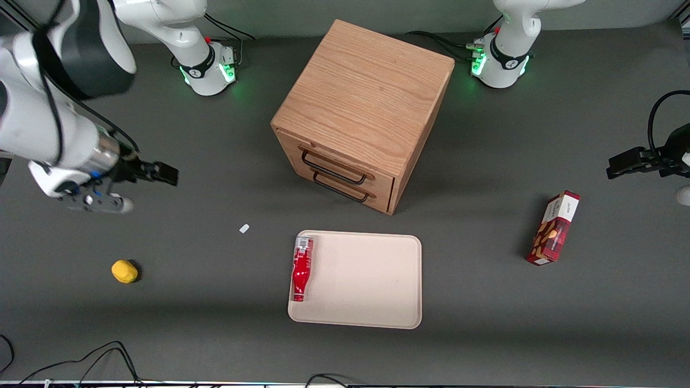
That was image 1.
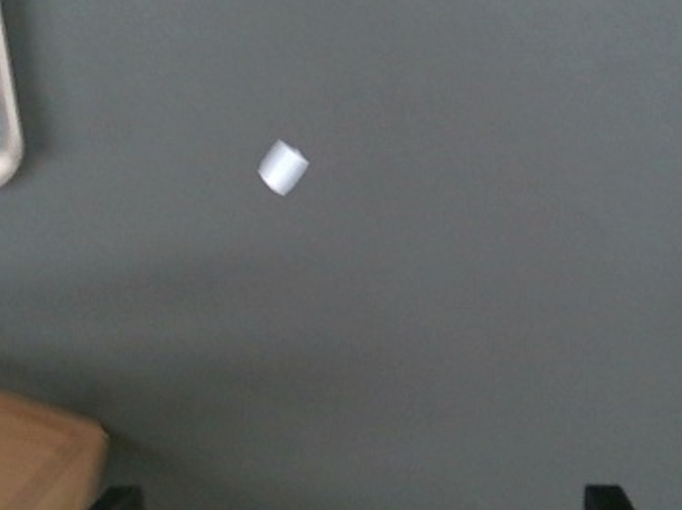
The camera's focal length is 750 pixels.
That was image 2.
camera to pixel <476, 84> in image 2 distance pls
I'd estimate 19.4 inches.

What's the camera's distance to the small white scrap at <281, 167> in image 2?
Maybe 20.3 inches.

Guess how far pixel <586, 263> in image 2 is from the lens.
Somewhere near 20.5 inches.

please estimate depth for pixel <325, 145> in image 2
The depth is 20.1 inches.

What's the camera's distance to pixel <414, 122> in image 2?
Pixel <414, 122> in image 2 sits about 19.8 inches away.

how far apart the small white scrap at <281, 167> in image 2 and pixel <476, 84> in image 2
Somewhere around 5.7 inches.

